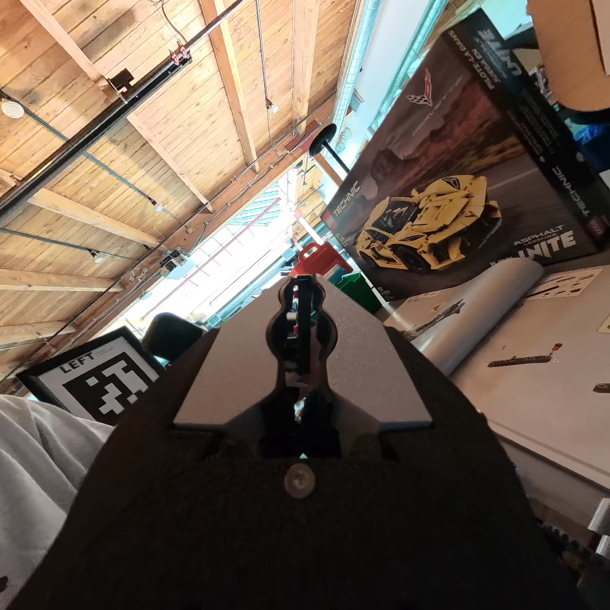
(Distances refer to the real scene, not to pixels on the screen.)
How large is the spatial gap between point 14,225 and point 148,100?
2.031 meters

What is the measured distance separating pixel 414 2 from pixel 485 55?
194.62 inches

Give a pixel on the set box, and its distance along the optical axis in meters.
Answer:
(462,185), 0.308 meters

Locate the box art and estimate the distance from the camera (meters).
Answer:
[429, 224], 0.380 meters

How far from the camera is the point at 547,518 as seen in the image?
11.5cm

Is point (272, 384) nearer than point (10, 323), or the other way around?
point (272, 384)

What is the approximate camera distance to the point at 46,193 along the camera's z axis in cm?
268.7

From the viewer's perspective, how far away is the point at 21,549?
10.13 inches

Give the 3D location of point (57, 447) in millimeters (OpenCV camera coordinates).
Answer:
(-338, 195, 350)

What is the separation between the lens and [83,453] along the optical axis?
36.9 cm

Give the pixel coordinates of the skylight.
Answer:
(251, 251)

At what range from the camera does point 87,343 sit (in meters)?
0.671

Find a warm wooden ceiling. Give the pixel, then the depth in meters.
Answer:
(115, 148), 2.980 meters

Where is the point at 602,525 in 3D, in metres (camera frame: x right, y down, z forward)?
(0.123, 0.091, 0.106)

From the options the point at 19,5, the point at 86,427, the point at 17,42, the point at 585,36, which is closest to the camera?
the point at 585,36

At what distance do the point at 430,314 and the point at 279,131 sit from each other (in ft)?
18.810

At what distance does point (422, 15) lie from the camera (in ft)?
11.015

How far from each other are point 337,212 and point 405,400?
0.517 m

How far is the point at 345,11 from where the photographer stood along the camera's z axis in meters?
3.722

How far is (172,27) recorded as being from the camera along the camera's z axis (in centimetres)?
240.1

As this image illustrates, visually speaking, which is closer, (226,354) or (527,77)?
(226,354)
